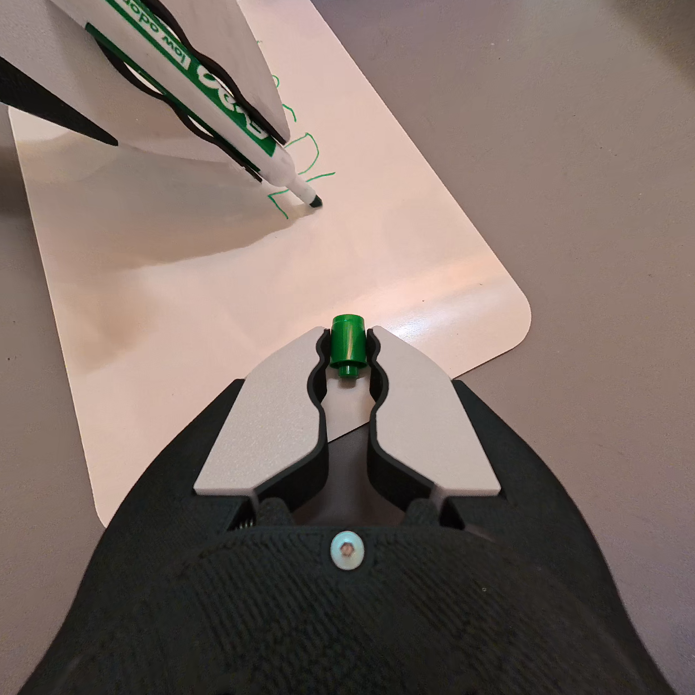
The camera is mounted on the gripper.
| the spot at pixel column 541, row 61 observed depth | 19cm. |
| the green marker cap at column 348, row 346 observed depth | 13cm. |
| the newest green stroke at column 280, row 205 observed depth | 17cm. |
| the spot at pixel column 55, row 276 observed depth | 17cm. |
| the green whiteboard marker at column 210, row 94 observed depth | 11cm. |
